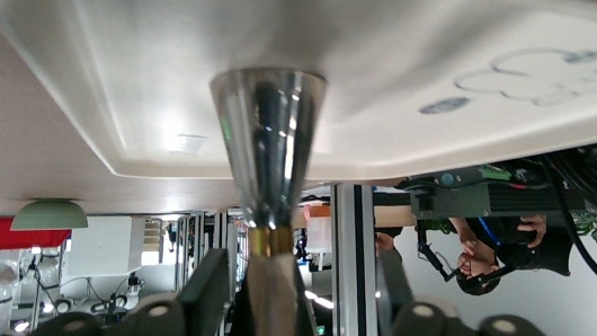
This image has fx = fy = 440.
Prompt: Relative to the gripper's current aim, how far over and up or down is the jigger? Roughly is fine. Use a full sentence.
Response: To center the jigger on the tool axis, the gripper moves 1 centimetre left and 7 centimetres up.

